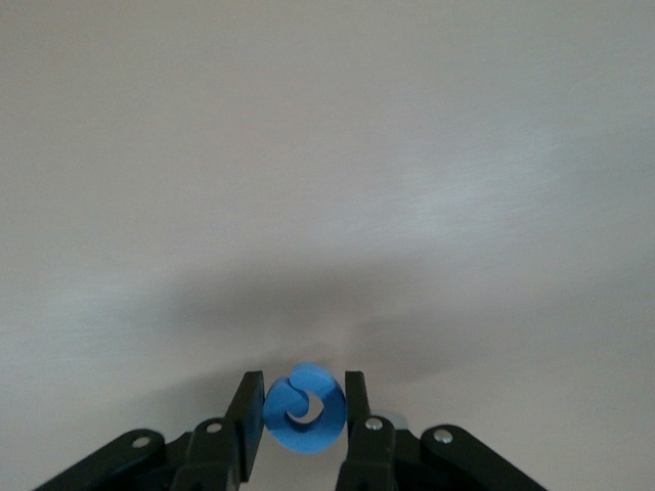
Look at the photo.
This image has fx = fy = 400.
Depth to the curly blue letter near x=297, y=426, please.
14.9 cm
How wide must the gripper open to fit around the curly blue letter near x=297, y=426?
3.1 cm
